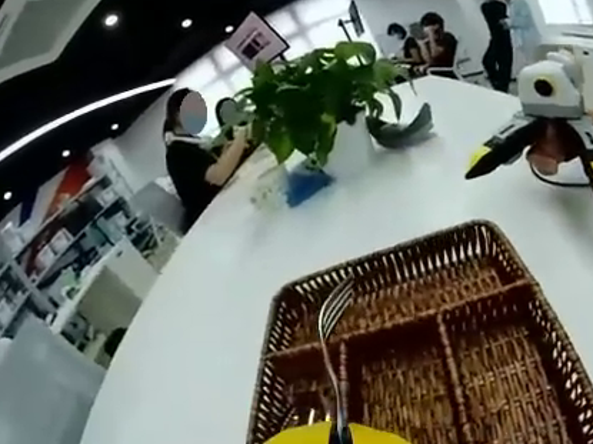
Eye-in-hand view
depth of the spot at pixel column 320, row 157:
0.598 m
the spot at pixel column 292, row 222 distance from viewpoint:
0.618 m
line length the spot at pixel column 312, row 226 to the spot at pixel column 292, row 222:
0.072 m
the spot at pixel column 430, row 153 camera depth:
0.575 m
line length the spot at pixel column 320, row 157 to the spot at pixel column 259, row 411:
0.484 m
